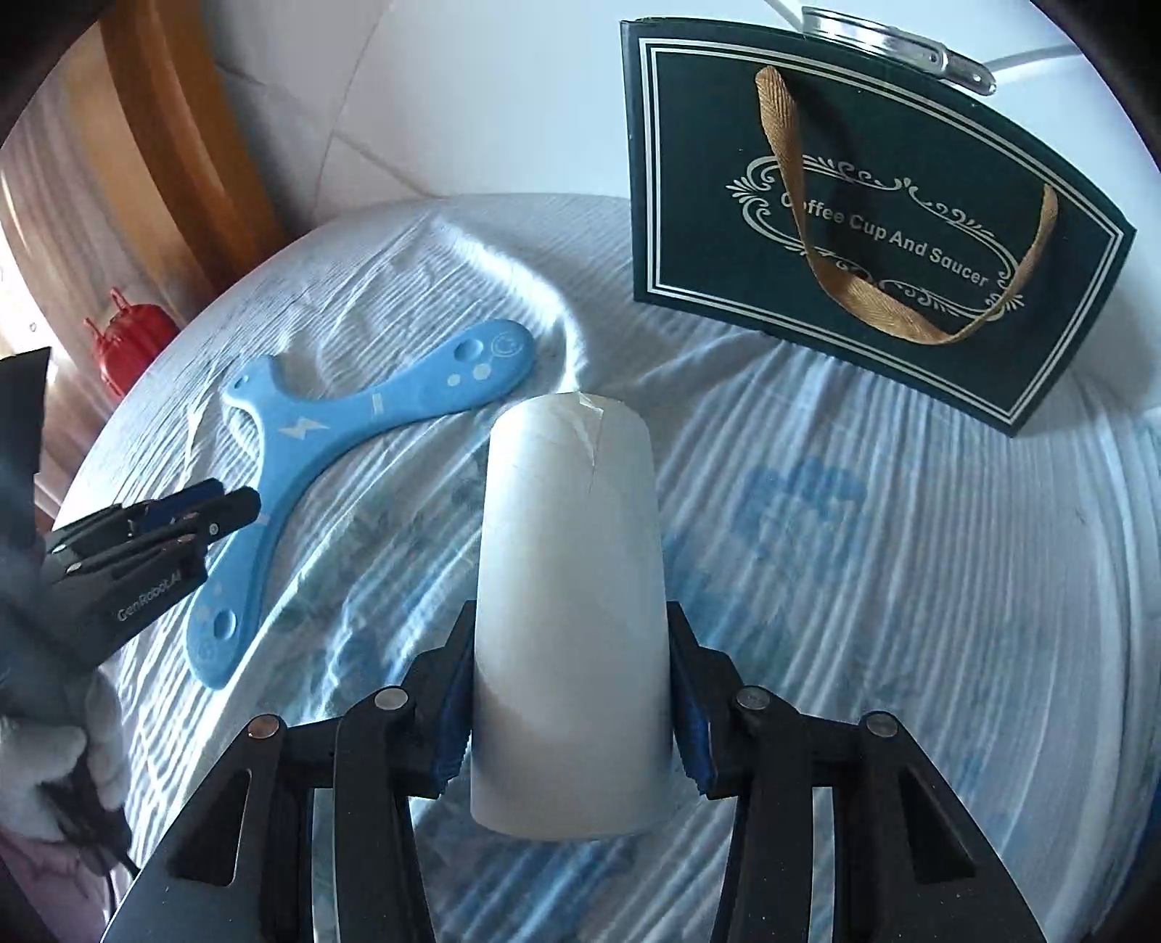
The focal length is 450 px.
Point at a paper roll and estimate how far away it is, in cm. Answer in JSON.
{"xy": [570, 722], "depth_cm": 8.1}
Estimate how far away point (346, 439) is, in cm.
22.2
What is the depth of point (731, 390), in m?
0.21
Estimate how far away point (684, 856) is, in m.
0.12
